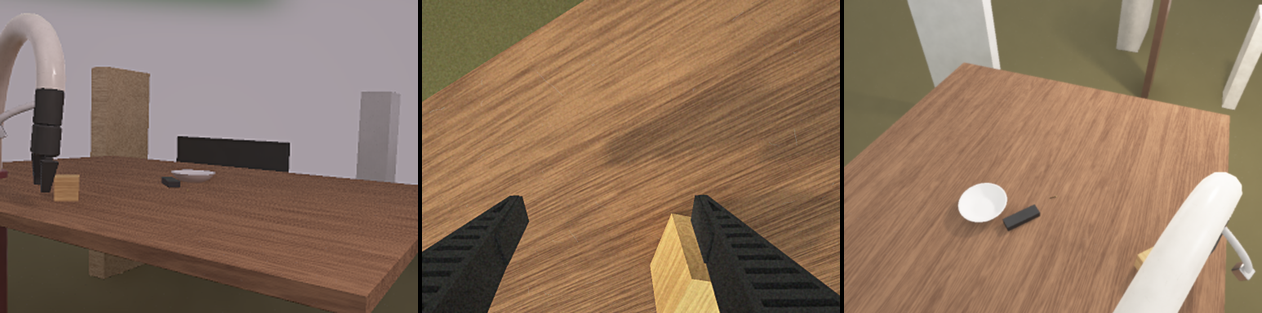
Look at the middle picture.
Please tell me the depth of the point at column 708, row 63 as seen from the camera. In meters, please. About 0.125 m from the camera.
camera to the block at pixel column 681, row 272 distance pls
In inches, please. Close to 5.2 in.
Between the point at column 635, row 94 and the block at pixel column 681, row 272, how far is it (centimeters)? roughly 9.9 cm
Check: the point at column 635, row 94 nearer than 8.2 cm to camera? No.
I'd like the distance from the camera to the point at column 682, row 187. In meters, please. Somewhere near 0.157 m.
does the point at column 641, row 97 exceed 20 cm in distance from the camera No.
